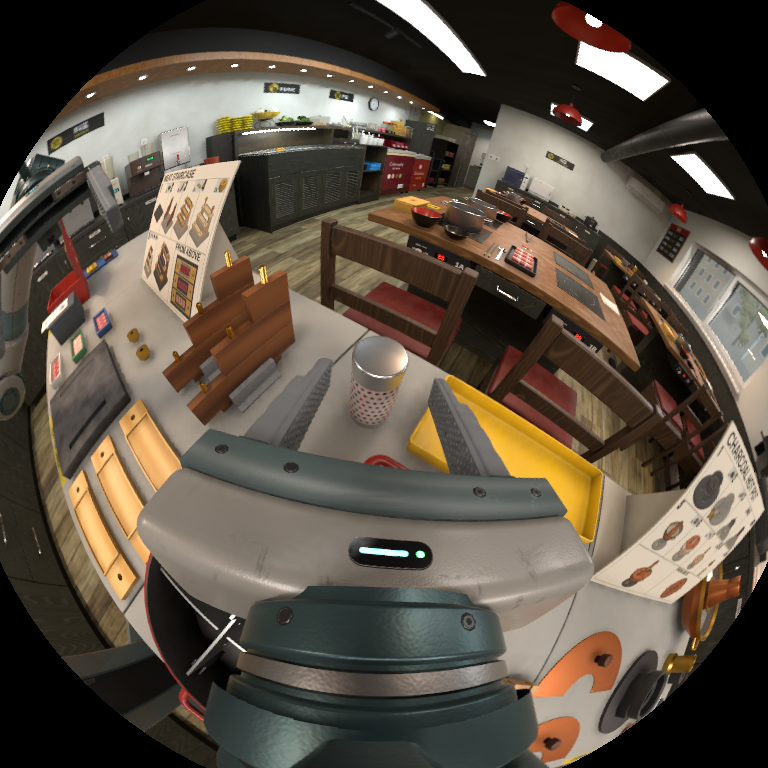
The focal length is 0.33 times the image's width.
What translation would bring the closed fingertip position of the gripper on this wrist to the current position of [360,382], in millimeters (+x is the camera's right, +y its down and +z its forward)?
(-21, 0, 40)

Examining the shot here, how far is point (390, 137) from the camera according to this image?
11.110 feet

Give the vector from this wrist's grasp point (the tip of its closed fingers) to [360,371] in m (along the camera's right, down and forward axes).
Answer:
(-0.020, -0.010, 0.025)

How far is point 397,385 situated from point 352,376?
0.047 metres

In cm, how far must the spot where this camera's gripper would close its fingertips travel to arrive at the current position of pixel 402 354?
5.4

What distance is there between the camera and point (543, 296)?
2.326 feet

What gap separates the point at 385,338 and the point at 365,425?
0.375ft

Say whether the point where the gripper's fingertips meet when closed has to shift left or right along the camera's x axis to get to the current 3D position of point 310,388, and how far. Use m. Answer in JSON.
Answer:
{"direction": "left", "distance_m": 0.041}

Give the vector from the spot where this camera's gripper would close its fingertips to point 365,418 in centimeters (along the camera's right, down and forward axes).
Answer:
(-2.0, 4.2, 8.9)

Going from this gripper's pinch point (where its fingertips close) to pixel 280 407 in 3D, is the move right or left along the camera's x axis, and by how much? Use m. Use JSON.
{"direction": "left", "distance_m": 0.048}

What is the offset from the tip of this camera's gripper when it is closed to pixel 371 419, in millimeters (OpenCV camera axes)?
(-13, 44, 89)

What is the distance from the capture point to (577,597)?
19.8 centimetres

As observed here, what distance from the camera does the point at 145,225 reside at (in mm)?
1093

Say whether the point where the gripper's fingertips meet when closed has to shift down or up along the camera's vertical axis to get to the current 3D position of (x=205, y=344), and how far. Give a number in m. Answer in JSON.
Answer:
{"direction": "up", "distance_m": 0.053}

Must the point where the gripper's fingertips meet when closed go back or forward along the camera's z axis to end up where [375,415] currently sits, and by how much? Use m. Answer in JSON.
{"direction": "forward", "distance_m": 0.082}

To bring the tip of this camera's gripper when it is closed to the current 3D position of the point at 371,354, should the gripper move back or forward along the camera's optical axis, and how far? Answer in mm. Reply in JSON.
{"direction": "forward", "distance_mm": 36}

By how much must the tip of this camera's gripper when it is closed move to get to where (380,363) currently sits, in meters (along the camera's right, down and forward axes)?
(-0.001, -0.017, 0.031)

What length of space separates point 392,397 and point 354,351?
0.065m

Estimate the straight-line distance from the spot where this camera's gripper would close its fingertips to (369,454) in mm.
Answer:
128

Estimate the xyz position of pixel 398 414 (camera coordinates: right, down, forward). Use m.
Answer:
(0.019, 0.041, 0.340)
